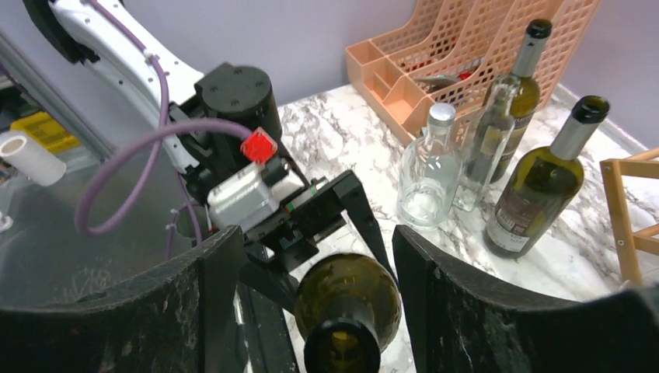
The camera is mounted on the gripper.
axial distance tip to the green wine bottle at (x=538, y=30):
33.1 cm
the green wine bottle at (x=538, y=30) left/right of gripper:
right
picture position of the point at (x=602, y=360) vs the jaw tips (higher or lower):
lower
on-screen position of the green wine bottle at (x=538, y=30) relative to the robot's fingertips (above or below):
above
